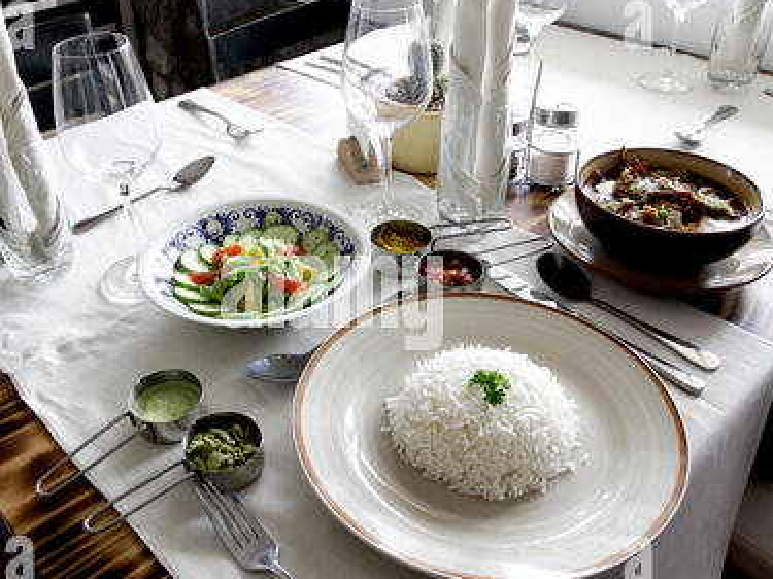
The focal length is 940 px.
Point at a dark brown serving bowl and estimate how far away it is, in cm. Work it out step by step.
Pixel: (658, 237)
Edges: (578, 207), (761, 219)
Size in the image = √((761 − 578)² + (219 − 207)²) = 183 px
Physical size ≈ 15.1 cm
Depth = focal length × physical size / size in the image = 940 × 15.1 / 183 = 77.6 cm
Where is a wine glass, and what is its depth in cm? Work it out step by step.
Pixel: (106, 130)
Edges: (91, 33), (132, 301)
Size in the image = √((132 − 91)² + (301 − 33)²) = 271 px
Physical size ≈ 22.6 cm
Depth = focal length × physical size / size in the image = 940 × 22.6 / 271 = 78.4 cm
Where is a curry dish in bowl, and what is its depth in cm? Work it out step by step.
Pixel: (666, 207)
Edges: (576, 192), (761, 219)
Size in the image = √((761 − 576)² + (219 − 192)²) = 187 px
Physical size ≈ 16.2 cm
Depth = focal length × physical size / size in the image = 940 × 16.2 / 187 = 81.4 cm
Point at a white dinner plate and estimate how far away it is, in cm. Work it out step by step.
Pixel: (483, 526)
Edges: (293, 415), (685, 481)
Size in the image = √((685 − 293)² + (481 − 415)²) = 398 px
Physical size ≈ 27.3 cm
Depth = focal length × physical size / size in the image = 940 × 27.3 / 398 = 64.5 cm
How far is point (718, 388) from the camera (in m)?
0.707
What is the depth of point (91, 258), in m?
0.888
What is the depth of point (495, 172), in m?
0.882
